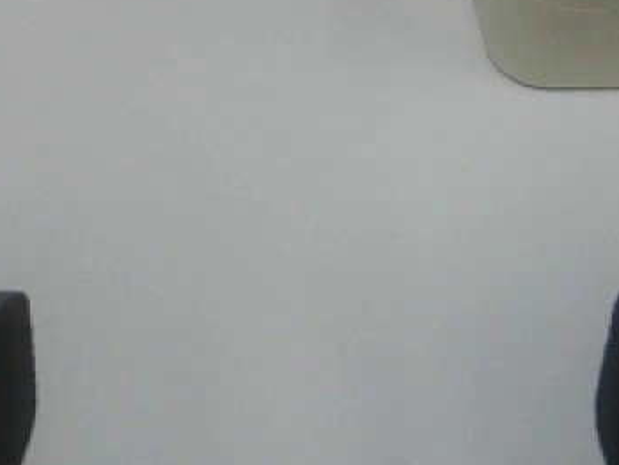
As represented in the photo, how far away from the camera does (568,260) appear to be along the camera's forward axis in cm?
42.5

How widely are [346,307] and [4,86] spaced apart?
0.213m

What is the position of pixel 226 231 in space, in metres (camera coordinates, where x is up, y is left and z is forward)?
(0.001, 0.039, 0.420)

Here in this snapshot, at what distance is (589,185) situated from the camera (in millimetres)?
449

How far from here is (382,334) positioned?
39.8 centimetres

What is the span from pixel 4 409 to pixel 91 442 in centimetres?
26.6

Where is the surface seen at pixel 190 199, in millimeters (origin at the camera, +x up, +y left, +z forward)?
(16, 57, 428)

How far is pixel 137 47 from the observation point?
480mm

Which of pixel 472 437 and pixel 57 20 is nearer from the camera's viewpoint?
pixel 472 437

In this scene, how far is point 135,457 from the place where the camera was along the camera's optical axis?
364 millimetres

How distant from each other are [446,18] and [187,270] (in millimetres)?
220

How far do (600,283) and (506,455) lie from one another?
0.097 metres

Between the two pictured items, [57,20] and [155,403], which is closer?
[155,403]

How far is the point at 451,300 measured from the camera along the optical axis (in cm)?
40.9

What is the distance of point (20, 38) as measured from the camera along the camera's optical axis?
1.565ft

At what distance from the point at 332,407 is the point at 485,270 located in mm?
98

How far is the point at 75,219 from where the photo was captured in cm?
41.8

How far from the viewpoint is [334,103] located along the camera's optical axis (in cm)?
46.6

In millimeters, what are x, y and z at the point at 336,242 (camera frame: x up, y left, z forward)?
(-4, -13, 421)

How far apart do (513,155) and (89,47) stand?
23.4 cm
